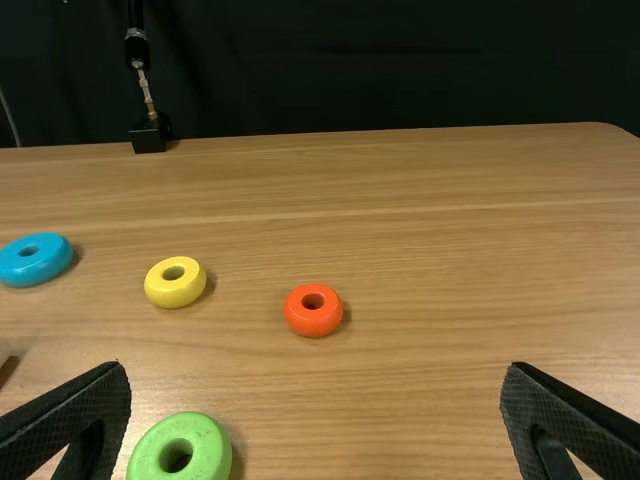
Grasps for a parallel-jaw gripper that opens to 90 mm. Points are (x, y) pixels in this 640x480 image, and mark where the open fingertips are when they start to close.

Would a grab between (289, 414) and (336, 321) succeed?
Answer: No

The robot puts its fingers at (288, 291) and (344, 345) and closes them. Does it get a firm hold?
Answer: Yes

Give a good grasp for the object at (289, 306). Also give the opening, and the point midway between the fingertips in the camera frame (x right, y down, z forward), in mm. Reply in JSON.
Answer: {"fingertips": [[271, 320], [357, 315]], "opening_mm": 65, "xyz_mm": [1, 57, 294]}

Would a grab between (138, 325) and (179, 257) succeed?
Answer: Yes

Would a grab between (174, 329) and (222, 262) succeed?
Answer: No

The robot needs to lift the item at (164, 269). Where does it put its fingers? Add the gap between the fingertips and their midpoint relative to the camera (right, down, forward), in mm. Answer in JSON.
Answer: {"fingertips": [[135, 303], [219, 275]], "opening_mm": 70, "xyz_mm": [-113, 40, 325]}

